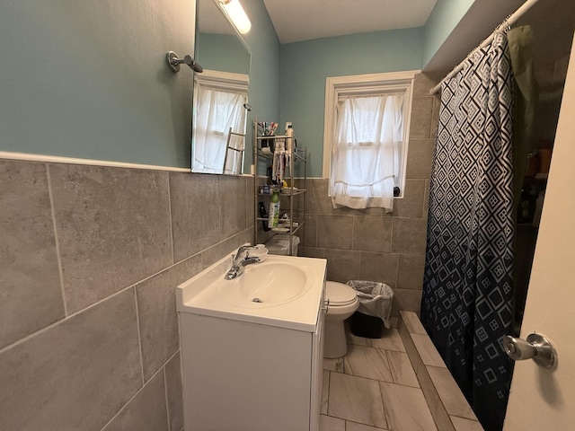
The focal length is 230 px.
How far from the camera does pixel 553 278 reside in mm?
459

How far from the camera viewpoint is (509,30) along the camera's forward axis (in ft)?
3.57

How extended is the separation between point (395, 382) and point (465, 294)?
2.44 ft

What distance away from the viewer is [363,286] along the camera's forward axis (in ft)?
6.69

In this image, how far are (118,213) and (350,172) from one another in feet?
5.84

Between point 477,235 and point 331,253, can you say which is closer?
point 477,235

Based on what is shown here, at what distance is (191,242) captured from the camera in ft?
2.94

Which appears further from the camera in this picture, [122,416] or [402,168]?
[402,168]

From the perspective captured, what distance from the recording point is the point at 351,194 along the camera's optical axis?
2018mm

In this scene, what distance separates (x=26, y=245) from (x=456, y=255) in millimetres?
1821

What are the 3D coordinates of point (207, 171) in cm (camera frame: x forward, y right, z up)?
(96, -33, 18)

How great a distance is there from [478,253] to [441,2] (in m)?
1.55

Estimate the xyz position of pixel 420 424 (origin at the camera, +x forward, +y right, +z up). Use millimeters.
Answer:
(1245, 712, -1122)

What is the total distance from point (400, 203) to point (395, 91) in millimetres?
926

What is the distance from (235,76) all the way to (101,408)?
1324 millimetres

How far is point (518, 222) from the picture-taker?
1.38 metres

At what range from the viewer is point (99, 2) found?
529mm

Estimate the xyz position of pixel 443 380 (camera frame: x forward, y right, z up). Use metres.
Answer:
(1.29, 0.87, -0.91)

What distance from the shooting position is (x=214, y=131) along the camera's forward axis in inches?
38.9

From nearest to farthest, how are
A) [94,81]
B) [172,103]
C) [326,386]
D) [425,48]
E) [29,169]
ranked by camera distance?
1. [29,169]
2. [94,81]
3. [172,103]
4. [326,386]
5. [425,48]

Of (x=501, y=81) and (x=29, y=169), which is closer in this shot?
(x=29, y=169)

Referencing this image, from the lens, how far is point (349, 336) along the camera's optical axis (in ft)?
6.42

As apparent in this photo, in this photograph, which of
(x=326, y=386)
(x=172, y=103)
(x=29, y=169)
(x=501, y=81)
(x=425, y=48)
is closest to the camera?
(x=29, y=169)
